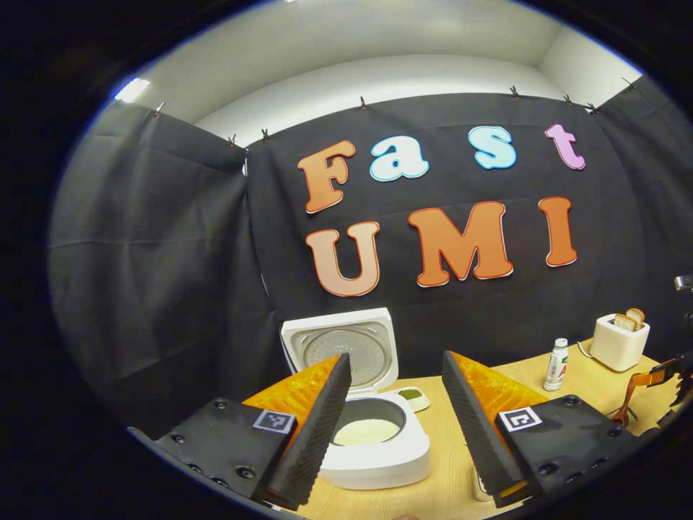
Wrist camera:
What's the depth to the spot at column 406, row 165?
It's roughly 79.5 cm from the lens.
Length of the straight line joining the spot at column 224, row 367 and the spot at column 362, row 200?
I'd say 91.1 cm.
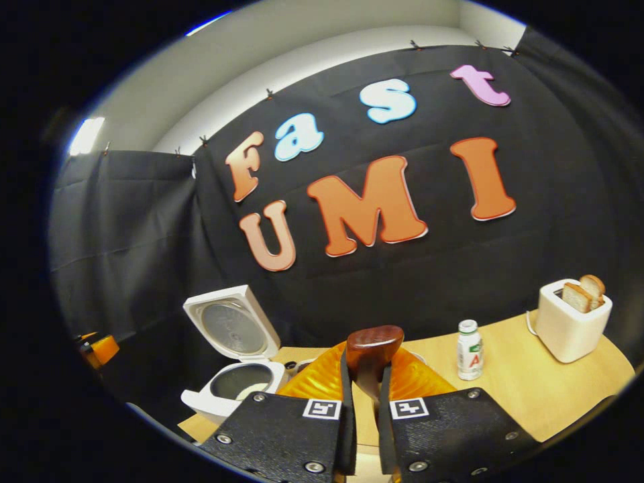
What's the depth to the spot at column 365, row 320?
It's roughly 74.4 cm from the lens.
Length of the straight line joining the spot at column 303, row 305 and the wooden spoon near column 373, row 348?
I'd say 82.1 cm.
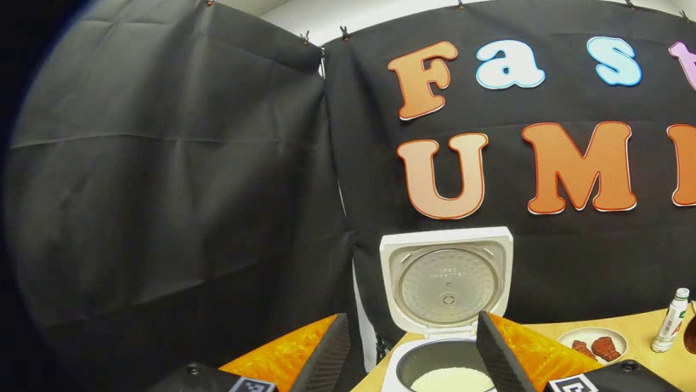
What's the depth to the spot at column 198, row 245?
It's roughly 58.9 cm from the lens.
Length of the straight line joining the spot at column 541, row 196 and the rice cooker near column 447, row 375?
I'd say 61.3 cm.
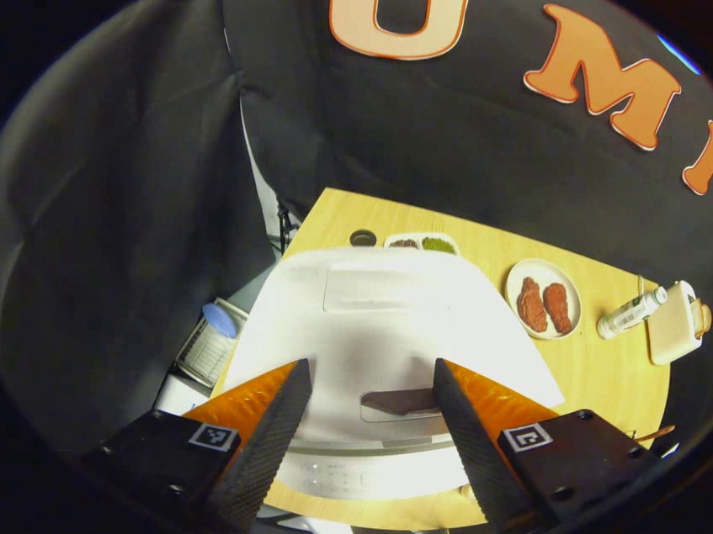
What's the depth to the plate near column 543, row 298?
It's roughly 45.4 cm from the lens.
Length of the straight line joining the spot at column 600, row 255 and the spot at column 427, row 193?
I'd say 53.9 cm.
